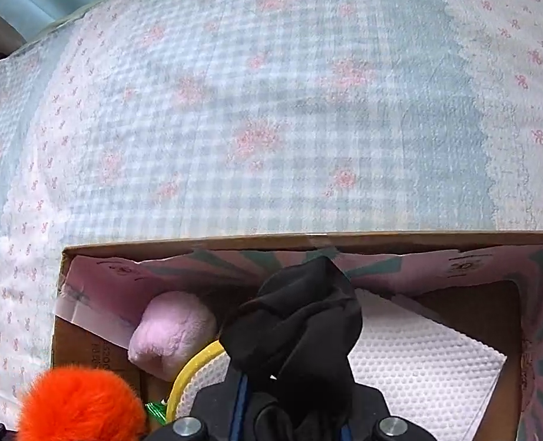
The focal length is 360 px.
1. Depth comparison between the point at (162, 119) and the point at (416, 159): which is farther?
The point at (162, 119)
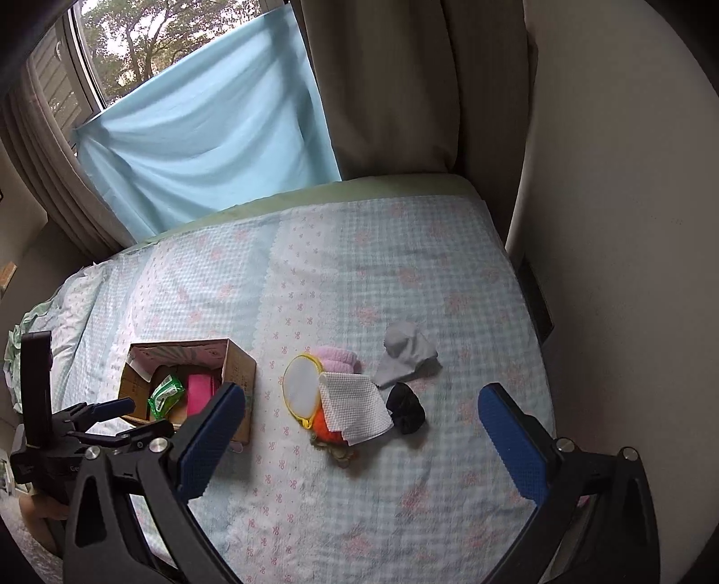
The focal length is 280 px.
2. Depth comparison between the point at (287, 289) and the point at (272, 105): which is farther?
The point at (272, 105)
